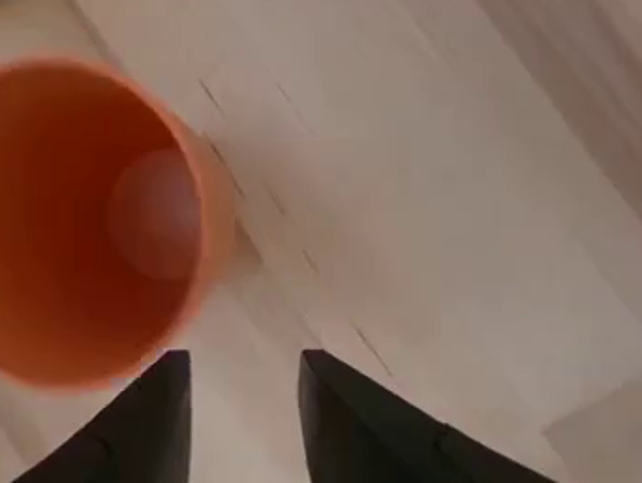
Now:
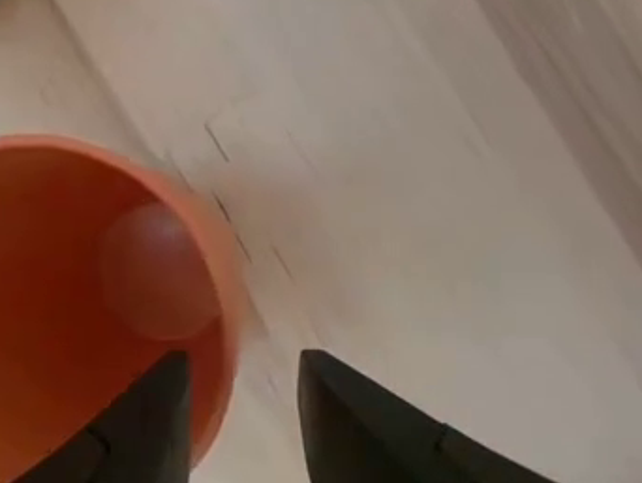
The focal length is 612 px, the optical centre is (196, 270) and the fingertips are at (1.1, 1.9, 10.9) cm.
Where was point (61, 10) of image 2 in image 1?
out of view
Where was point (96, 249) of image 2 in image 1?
[108, 196]
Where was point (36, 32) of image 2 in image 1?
[44, 9]
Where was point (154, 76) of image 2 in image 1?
[153, 40]
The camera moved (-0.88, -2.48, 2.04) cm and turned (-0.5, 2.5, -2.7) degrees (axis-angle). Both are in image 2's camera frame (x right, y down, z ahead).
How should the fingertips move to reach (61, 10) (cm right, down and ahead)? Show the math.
Same point in image 1: out of view, so can't triangulate
Depth by eye ≈ 22.0 cm
Right of the camera = (x − centre x) × depth ÷ focal length = (61 − 196) × 22.0 ÷ 612 = -4.9 cm
Down from the camera = (y − centre y) × depth ÷ focal length = (10 − 270) × 22.0 ÷ 612 = -9.3 cm
From the fingertips = (right, down, depth) − fingertips = (-4.9, -9.3, 22.0) − (1.1, 1.9, 10.9) = (-6.0, -11.2, 11.1) cm
Between the fingers? no
